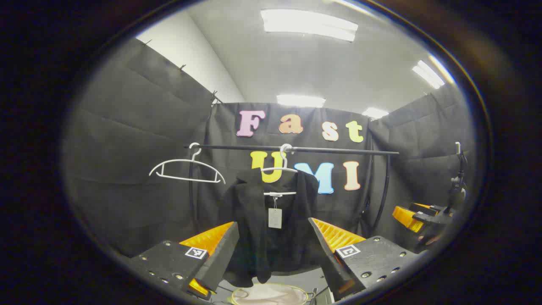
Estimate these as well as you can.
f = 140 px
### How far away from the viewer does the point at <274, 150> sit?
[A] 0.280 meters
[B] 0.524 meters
[B] 0.524 meters

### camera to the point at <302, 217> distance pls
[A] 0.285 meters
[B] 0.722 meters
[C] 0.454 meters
[C] 0.454 meters

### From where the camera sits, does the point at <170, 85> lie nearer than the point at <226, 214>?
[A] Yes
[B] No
[B] No

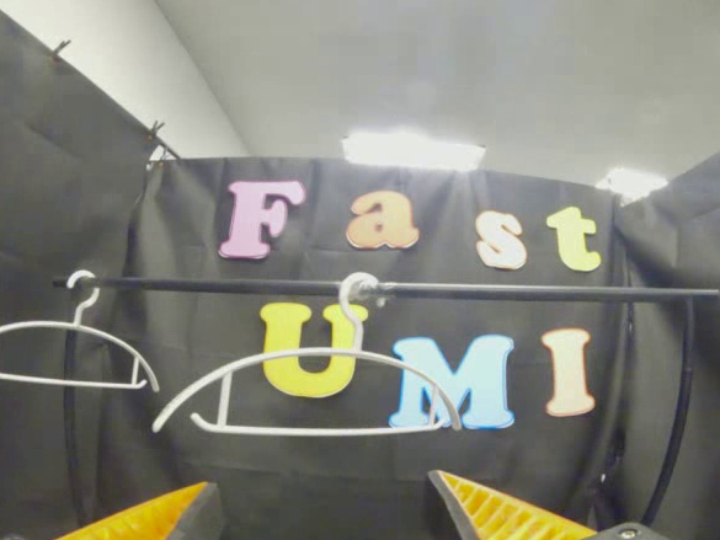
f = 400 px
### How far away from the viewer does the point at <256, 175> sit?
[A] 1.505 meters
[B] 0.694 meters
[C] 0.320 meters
[A] 1.505 meters

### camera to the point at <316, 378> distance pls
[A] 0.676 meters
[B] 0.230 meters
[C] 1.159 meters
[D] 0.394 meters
[C] 1.159 meters

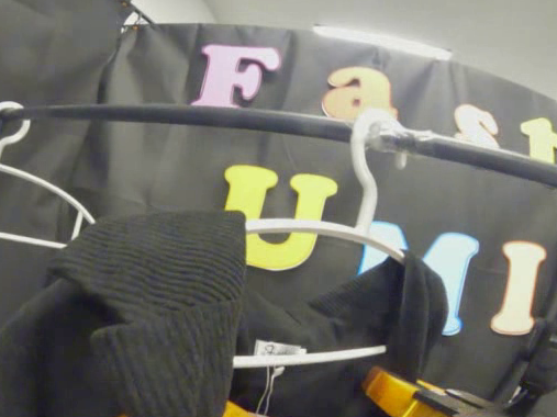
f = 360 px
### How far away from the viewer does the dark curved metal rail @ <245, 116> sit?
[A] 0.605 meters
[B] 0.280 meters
[B] 0.280 meters

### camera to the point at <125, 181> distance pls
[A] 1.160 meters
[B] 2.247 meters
[A] 1.160 meters

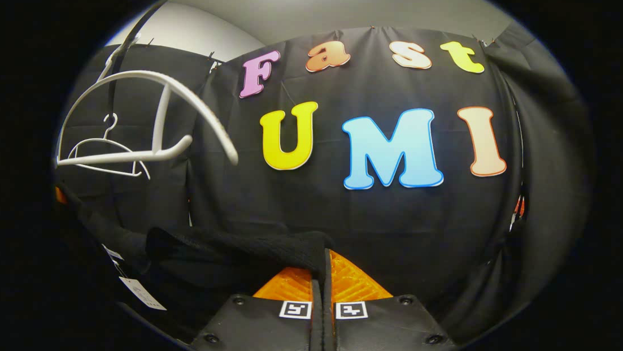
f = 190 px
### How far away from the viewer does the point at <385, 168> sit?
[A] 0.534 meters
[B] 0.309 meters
[A] 0.534 meters

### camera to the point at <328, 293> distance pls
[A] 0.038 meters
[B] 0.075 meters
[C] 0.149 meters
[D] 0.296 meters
[B] 0.075 meters

